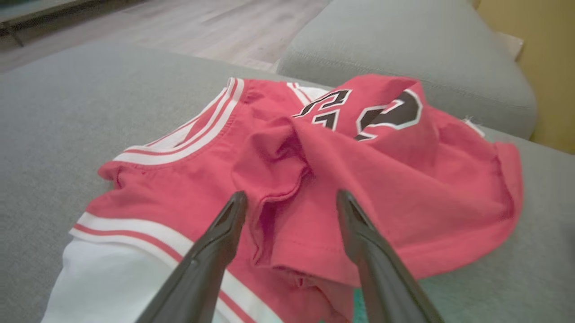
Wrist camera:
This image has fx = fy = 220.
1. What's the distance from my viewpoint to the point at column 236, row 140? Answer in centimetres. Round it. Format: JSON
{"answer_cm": 18}
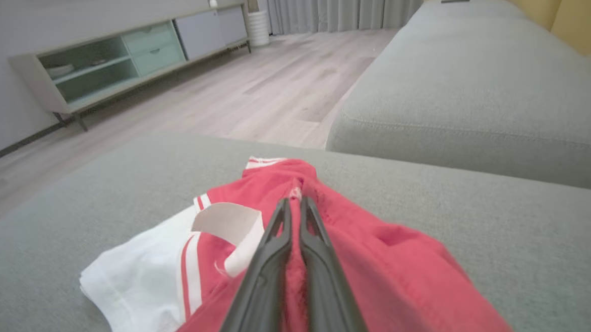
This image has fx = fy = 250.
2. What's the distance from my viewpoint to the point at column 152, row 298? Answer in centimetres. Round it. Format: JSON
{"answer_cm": 17}
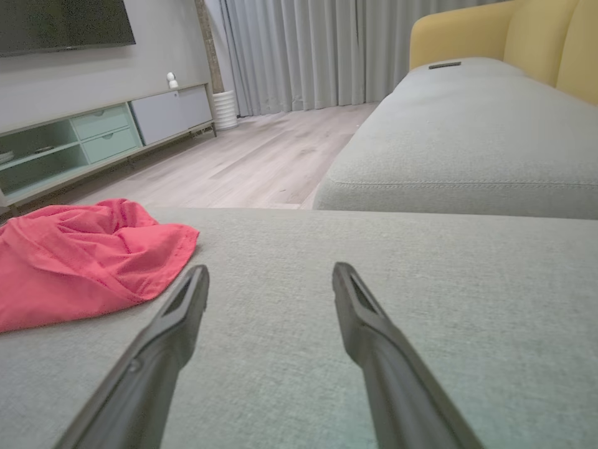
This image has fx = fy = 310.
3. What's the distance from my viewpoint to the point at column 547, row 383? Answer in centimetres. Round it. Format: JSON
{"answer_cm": 14}
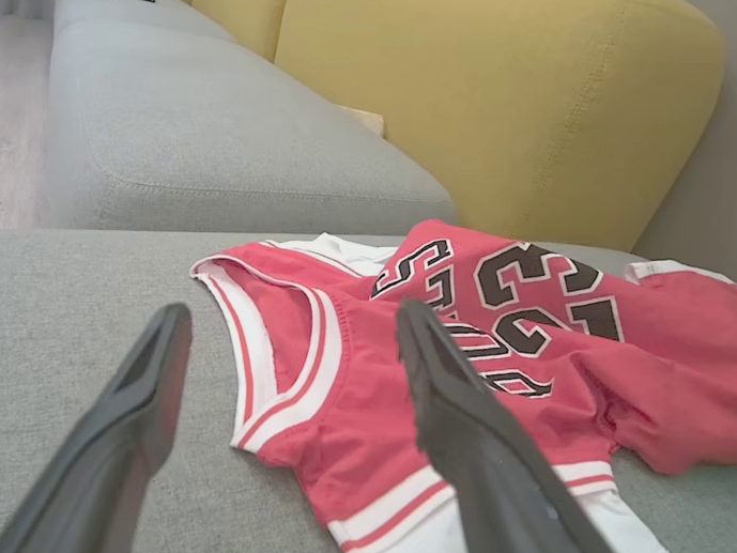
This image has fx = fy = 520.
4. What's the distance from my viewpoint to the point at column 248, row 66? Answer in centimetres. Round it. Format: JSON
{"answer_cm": 116}
